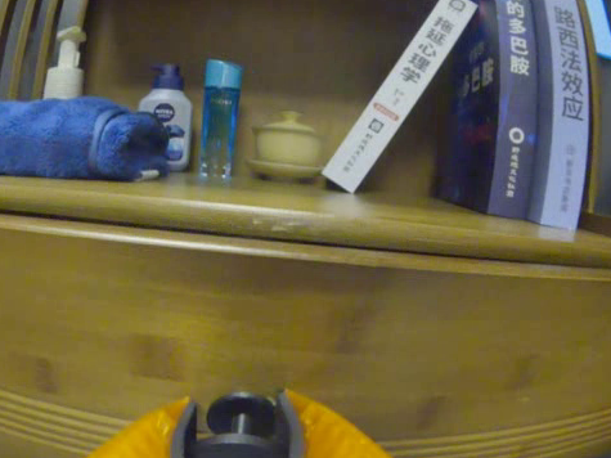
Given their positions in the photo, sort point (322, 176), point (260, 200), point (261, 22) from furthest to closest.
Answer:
point (261, 22) > point (322, 176) > point (260, 200)

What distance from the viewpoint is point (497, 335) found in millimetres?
170

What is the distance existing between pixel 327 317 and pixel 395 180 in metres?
0.357

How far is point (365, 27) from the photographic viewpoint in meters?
0.476

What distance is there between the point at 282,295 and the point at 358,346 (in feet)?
0.142

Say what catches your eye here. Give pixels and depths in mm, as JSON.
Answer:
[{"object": "countertop", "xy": [232, 209], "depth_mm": 178}, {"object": "drawer", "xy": [245, 331], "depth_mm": 166}]

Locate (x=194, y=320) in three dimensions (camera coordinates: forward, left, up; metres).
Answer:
(0.163, 0.044, -0.043)

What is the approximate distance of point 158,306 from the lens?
16.1cm

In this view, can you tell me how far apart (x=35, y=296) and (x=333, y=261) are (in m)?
0.129

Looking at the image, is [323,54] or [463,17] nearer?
[463,17]

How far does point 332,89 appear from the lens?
487 mm

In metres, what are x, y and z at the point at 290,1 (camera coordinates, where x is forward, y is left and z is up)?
(0.461, 0.008, 0.330)

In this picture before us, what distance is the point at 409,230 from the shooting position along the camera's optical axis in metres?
0.186

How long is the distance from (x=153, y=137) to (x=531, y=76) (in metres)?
0.295

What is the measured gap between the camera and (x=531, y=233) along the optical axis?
0.693 feet

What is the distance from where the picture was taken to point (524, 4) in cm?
26.4

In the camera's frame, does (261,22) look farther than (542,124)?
Yes

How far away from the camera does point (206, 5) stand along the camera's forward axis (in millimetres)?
452
